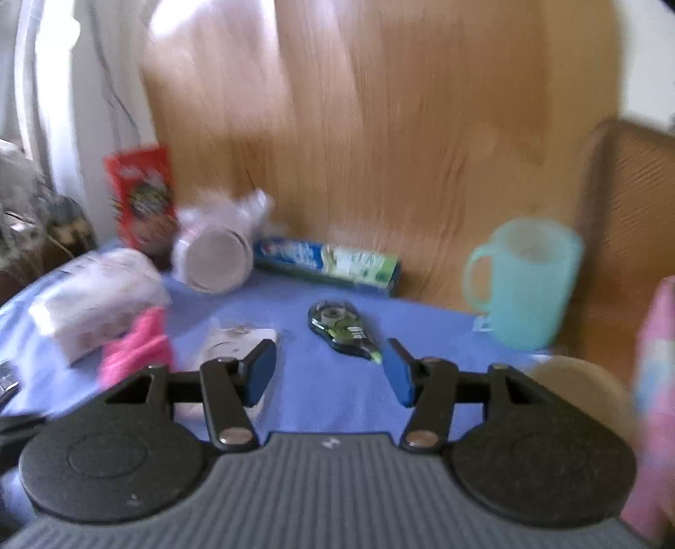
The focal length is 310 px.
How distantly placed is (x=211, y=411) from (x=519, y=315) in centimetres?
26.5

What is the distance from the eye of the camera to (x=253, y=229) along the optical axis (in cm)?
39.0

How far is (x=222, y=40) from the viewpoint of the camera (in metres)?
0.363

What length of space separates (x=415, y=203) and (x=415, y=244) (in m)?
0.051

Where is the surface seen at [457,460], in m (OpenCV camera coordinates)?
(0.024, 0.036, 0.048)

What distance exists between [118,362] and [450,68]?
393 millimetres

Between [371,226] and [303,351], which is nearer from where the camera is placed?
[303,351]

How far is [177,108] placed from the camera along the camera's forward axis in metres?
0.470

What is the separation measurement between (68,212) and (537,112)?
0.874 m

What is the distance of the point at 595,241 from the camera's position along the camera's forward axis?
23.1 cm

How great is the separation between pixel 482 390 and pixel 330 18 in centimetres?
39.7

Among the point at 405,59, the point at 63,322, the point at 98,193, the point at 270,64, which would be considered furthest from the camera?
the point at 98,193

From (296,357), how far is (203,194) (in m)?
0.374

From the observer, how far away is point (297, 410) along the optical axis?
0.802 feet

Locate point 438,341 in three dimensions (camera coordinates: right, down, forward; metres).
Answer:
(0.114, 0.073, 0.308)

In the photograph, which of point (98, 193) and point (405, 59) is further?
point (98, 193)

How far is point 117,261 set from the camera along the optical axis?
28.7 cm

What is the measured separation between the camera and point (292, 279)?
398 millimetres

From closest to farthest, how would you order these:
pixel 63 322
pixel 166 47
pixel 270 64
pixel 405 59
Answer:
pixel 63 322
pixel 405 59
pixel 270 64
pixel 166 47

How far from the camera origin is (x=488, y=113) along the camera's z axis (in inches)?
10.23

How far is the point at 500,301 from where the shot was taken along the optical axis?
0.256 meters

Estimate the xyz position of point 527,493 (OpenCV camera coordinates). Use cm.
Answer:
(3.5, 3.9, 3.6)

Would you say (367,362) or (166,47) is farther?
(166,47)
